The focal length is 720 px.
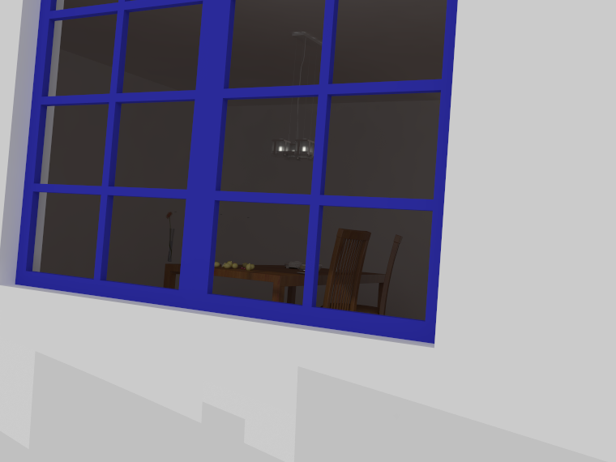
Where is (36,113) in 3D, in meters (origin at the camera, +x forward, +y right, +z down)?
(2.75, -1.05, -0.46)

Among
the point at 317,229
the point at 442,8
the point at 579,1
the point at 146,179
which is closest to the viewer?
the point at 579,1

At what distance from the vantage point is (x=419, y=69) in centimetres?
613

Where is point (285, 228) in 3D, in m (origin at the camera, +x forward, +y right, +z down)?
(8.09, -0.25, -0.02)

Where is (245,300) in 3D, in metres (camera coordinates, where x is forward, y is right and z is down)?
(2.26, -0.20, 0.22)

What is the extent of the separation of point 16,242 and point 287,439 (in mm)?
1375

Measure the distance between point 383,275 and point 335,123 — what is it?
8.17 feet

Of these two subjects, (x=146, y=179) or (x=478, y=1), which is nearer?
(x=478, y=1)

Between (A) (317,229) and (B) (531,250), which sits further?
(A) (317,229)

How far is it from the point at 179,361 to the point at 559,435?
1.14 meters

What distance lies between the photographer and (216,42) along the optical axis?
7.77 feet

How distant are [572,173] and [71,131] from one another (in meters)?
5.54

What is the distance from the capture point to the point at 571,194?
1.75 meters

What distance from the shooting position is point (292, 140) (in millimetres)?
8106

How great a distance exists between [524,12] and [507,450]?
1.09 metres

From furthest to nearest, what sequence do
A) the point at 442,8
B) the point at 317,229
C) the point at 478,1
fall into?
the point at 442,8 → the point at 317,229 → the point at 478,1

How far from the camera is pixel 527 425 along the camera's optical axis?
5.82 feet

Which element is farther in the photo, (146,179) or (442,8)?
(146,179)

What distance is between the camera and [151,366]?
2.32 metres

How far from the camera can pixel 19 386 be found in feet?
8.52

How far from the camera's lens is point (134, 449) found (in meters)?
2.34

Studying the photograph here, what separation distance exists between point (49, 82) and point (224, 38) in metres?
0.90

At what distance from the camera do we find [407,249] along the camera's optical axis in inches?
292
